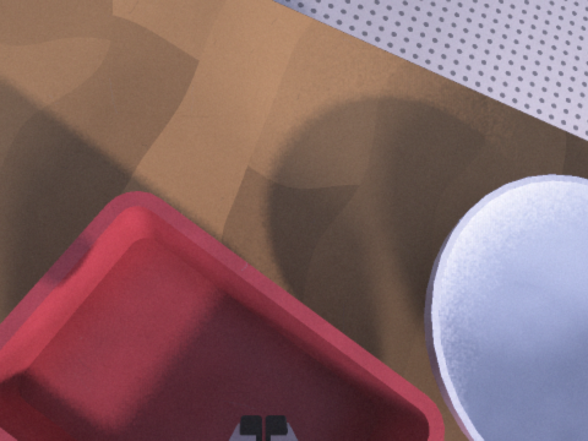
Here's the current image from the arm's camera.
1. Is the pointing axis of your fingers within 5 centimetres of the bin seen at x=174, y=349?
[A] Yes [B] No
A
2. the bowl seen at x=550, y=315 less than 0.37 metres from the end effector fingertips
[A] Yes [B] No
A
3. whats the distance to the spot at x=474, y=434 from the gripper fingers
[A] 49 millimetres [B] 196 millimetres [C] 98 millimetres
C
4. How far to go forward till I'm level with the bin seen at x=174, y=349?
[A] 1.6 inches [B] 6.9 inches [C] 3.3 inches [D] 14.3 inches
C
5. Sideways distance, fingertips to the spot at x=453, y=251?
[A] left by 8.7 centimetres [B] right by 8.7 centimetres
B
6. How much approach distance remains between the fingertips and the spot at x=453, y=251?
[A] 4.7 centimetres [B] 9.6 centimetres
B
